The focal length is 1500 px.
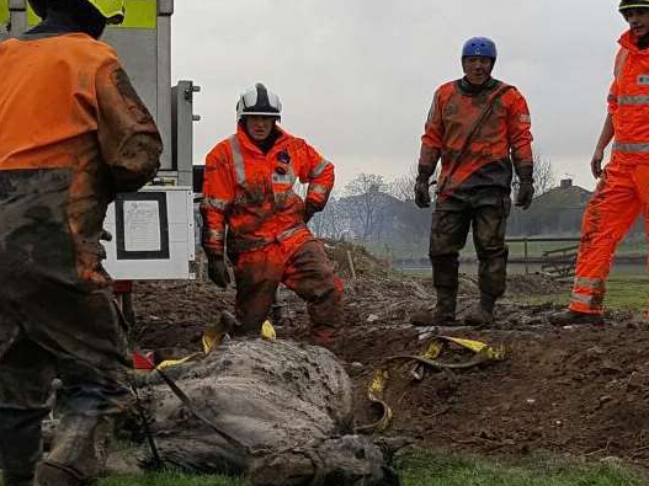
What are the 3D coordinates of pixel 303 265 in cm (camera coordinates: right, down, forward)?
(-15, 15, 1047)

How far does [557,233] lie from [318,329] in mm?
34126

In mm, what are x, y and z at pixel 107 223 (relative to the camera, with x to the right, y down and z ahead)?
(-1416, -129, 9806)

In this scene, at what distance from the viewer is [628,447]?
24.2 feet

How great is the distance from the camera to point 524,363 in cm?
898

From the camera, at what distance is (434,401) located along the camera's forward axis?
29.0 ft

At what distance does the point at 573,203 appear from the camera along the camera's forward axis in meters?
47.1

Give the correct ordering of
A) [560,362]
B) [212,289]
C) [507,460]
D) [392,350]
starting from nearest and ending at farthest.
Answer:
1. [507,460]
2. [560,362]
3. [392,350]
4. [212,289]

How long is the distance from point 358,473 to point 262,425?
830 mm

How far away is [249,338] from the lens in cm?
857

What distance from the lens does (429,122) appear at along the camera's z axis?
11210 mm

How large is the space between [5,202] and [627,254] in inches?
1236

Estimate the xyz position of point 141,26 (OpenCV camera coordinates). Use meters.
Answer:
(-1.21, -1.43, 9.92)

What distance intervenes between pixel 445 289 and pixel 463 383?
94.5 inches

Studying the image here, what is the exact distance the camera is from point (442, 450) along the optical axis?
25.1ft

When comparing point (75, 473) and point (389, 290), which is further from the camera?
point (389, 290)

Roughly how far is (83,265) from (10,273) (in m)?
0.26

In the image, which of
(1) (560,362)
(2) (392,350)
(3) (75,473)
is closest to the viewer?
(3) (75,473)

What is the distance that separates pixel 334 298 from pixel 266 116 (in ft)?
4.45

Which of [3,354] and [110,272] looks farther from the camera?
[110,272]

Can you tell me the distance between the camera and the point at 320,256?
10.5 meters

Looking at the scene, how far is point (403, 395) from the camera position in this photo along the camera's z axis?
909 centimetres

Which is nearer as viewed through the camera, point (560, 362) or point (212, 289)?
point (560, 362)
